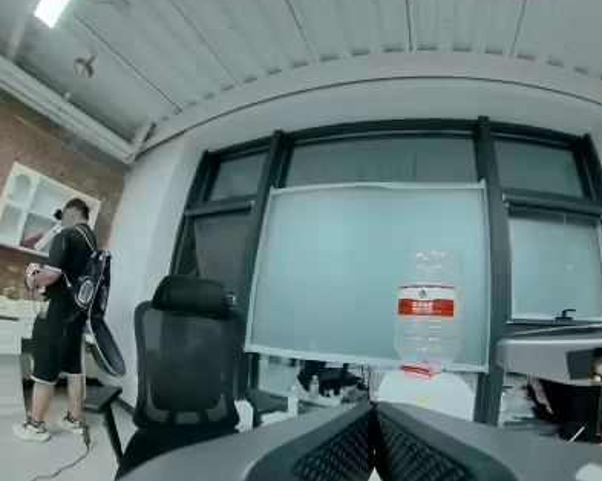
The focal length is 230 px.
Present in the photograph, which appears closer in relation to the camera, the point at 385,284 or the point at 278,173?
the point at 385,284

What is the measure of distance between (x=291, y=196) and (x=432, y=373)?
156.1 cm

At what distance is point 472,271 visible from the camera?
1091 mm

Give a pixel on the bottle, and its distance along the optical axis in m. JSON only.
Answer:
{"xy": [428, 310], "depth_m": 0.600}

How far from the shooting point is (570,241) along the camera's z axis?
0.85m

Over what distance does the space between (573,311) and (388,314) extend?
1176 mm

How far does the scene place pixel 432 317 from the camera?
588 mm

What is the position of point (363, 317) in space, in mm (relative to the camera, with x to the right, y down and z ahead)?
(366, 462, 1298)

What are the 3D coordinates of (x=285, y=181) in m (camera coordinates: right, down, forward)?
(-0.134, -0.491, 2.008)

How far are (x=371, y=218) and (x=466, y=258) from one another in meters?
0.66

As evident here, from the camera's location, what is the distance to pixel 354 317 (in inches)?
52.13

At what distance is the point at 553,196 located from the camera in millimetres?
915

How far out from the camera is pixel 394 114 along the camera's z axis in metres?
1.61

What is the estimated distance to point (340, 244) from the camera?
1526mm

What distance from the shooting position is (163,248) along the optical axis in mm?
2061

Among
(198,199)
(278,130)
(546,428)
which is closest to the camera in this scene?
(546,428)

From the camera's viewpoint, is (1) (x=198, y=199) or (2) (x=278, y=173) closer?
(2) (x=278, y=173)

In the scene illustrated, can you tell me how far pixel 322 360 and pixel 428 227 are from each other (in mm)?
1088
